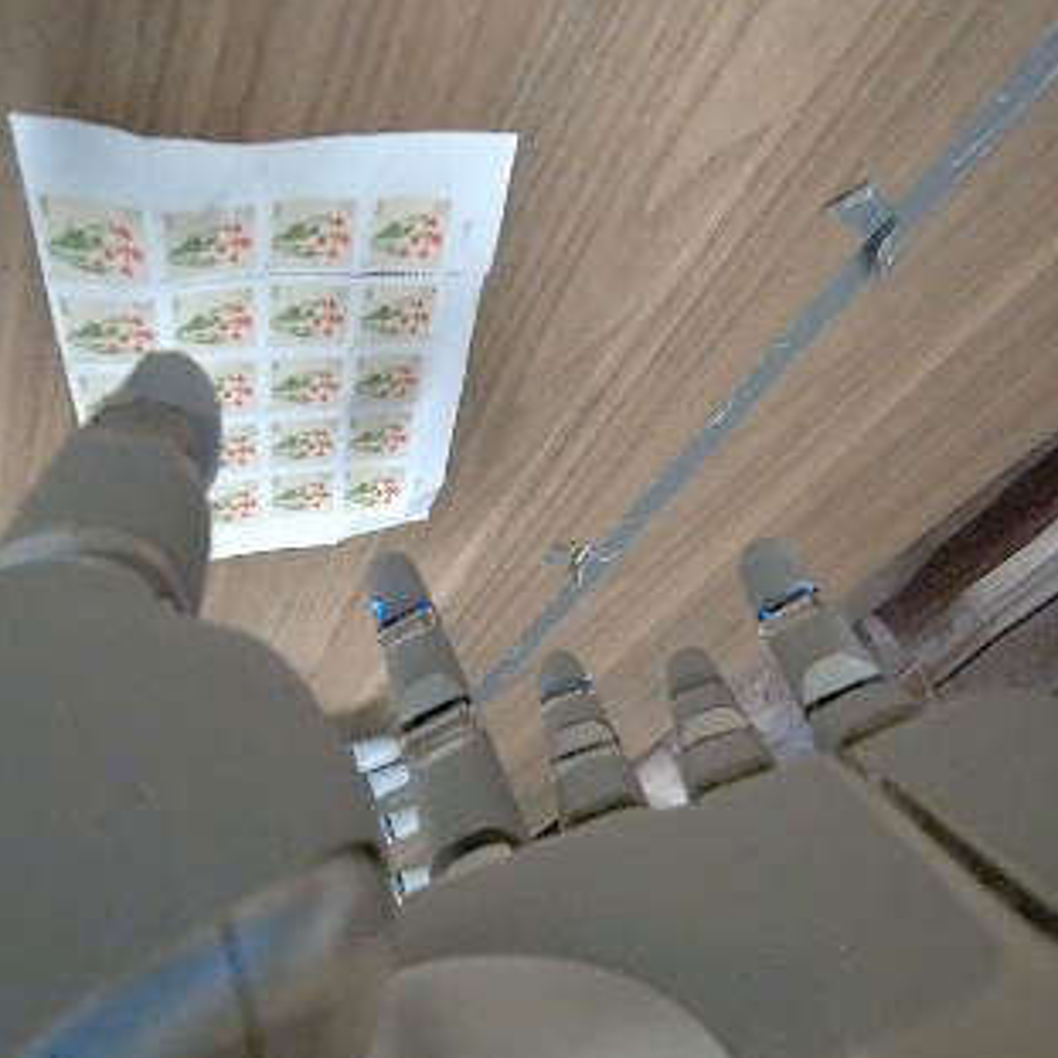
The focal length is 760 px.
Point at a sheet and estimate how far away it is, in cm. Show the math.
Pixel: (270, 318)
Edge pixels: (58, 334), (466, 349)
Span in the image = √((466 - 58)² + (349 - 334)²) = 408 px
True span ≈ 10.7 cm
Distance from the camera = focal length × true span / span in the image = 760 × 10.7 / 408 = 19.9 cm
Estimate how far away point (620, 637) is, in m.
0.44
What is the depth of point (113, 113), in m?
0.15
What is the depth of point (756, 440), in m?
0.33
